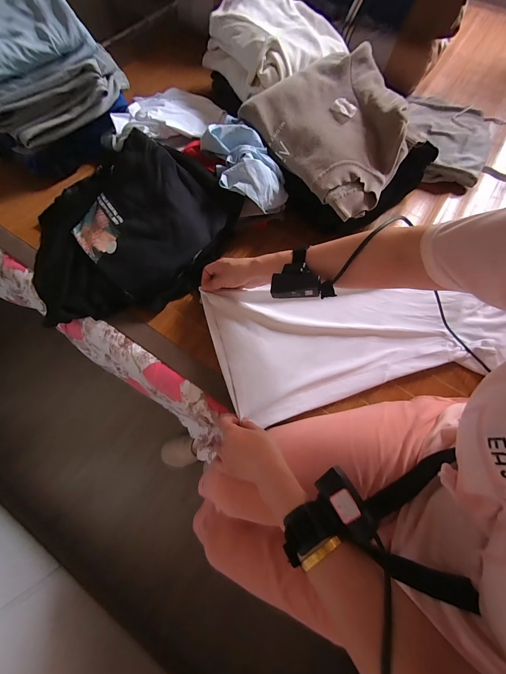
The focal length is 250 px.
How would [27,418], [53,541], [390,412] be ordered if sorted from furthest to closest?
[27,418] → [53,541] → [390,412]

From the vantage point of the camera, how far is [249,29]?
21.72 inches

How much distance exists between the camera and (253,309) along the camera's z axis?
0.484 m

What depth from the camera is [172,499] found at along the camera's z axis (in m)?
0.830

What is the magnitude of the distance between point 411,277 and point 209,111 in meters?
0.699

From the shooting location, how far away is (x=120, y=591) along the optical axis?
0.704m

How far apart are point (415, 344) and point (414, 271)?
242 millimetres

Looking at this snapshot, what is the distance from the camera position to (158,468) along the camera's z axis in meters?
0.851

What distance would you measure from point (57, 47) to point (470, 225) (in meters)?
0.767

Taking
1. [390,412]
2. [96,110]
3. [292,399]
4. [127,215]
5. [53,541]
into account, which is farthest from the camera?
[53,541]

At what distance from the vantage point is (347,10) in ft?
2.183

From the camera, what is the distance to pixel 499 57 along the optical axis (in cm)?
82.0

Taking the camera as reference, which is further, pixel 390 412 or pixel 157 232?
pixel 157 232

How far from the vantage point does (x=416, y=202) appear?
64.1 cm

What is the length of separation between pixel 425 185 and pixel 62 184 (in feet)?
2.913

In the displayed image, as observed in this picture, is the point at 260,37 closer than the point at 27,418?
Yes

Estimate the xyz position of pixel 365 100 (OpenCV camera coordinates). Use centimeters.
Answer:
(22.4, -46.9, 50.5)

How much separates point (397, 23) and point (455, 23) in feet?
0.443

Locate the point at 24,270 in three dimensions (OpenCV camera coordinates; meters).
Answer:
(-0.477, -0.140, 0.533)

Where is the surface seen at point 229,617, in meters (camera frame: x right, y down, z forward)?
(-0.076, 0.897, 0.813)

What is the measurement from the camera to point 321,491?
0.291 meters

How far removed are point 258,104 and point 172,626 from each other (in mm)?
1293
